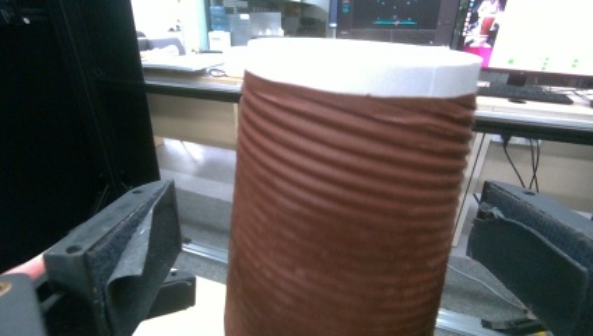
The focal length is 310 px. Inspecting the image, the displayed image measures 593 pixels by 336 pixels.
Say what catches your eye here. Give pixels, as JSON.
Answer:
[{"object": "top cup", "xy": [350, 189]}]

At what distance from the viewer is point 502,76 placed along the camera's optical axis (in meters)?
1.467

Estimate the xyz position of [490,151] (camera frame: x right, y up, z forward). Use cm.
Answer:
(83.7, 7.1, 130.4)

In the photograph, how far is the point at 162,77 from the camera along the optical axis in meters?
1.328

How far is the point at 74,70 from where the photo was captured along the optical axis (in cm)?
119.7

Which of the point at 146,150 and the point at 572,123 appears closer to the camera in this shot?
the point at 572,123

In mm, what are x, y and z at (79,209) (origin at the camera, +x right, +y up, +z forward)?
(-986, -186, 1372)

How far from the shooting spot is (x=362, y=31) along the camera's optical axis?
1651 millimetres

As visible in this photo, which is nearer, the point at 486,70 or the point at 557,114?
the point at 557,114

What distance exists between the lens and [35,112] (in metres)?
1.137

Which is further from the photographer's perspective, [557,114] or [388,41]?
[388,41]

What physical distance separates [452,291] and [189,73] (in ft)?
4.977

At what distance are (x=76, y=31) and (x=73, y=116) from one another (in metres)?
0.340

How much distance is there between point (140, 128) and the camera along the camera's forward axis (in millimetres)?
1289

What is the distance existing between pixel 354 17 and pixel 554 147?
1.108 metres

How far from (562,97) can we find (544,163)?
1.053ft

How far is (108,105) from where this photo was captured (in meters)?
1.294

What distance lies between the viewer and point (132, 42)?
1.175 m
